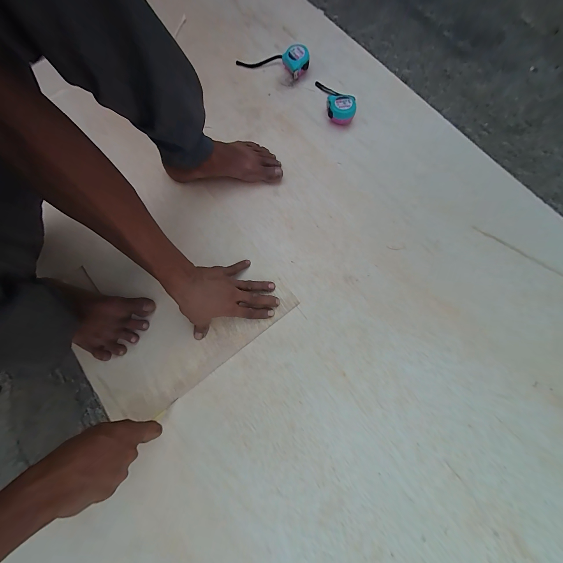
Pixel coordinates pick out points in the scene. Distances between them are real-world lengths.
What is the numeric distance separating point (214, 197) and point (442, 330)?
1.655ft

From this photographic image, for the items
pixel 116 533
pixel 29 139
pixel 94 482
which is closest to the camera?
pixel 29 139

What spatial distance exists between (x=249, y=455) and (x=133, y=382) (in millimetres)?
232

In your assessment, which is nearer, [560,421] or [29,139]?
[29,139]

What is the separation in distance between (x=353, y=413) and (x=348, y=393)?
0.03m

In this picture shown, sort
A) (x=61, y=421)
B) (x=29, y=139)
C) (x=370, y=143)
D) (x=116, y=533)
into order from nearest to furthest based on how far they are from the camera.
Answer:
1. (x=29, y=139)
2. (x=116, y=533)
3. (x=61, y=421)
4. (x=370, y=143)

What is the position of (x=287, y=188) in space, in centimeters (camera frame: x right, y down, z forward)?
(1.2, -19.5, 54.1)

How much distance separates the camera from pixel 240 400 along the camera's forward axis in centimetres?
44.2

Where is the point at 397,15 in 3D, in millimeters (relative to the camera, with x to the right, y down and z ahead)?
(299, -684, 666)

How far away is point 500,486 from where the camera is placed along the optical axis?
1.324ft

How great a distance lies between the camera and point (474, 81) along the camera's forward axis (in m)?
0.64

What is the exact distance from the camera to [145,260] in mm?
325

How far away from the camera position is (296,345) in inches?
18.27

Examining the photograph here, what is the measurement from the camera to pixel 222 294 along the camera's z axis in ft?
1.35

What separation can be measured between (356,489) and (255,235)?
46.4 cm

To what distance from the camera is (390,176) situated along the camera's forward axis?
54.8 cm

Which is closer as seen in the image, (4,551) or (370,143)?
(4,551)

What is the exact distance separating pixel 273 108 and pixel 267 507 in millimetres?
772

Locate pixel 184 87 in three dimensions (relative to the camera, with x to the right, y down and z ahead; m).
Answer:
(-0.130, -0.260, 0.347)

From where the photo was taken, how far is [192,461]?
41.8 cm

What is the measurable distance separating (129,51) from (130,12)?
0.03 meters

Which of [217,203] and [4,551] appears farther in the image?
[217,203]

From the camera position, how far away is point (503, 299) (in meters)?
0.47
